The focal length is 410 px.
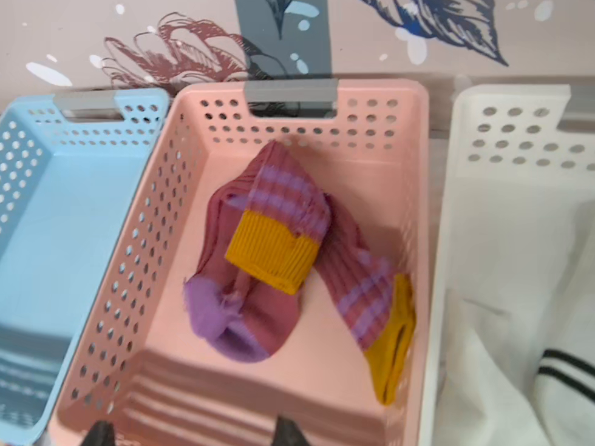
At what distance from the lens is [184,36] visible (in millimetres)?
413

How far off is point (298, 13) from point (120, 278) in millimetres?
274

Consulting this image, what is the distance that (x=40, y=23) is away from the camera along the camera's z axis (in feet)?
1.362

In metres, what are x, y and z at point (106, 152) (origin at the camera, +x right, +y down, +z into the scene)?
(-0.225, -0.078, 0.442)

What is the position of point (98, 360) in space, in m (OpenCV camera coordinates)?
(-0.147, 0.096, 0.279)

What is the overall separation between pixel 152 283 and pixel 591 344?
0.302 meters

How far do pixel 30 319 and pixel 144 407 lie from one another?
0.153m

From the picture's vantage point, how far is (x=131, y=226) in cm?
30.8

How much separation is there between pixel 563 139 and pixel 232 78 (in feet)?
0.941

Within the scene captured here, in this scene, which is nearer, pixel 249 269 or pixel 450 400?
pixel 450 400

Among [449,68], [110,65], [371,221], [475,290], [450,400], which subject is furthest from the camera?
[110,65]

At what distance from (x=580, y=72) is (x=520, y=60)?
0.044 meters

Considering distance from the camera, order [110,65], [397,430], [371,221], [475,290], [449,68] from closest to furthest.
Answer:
[397,430], [475,290], [371,221], [449,68], [110,65]

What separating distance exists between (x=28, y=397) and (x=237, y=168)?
0.282 meters

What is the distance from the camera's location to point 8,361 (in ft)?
1.104

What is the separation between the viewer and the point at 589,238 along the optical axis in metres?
0.343

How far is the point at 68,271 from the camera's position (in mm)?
379

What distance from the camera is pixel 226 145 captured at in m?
0.421

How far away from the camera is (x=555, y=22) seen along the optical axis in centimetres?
37.3

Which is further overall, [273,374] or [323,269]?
[323,269]

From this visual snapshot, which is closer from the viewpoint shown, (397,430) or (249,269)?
(397,430)

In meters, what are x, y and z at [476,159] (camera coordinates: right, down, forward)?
(0.135, -0.049, 0.375)

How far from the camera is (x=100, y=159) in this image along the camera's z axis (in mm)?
447
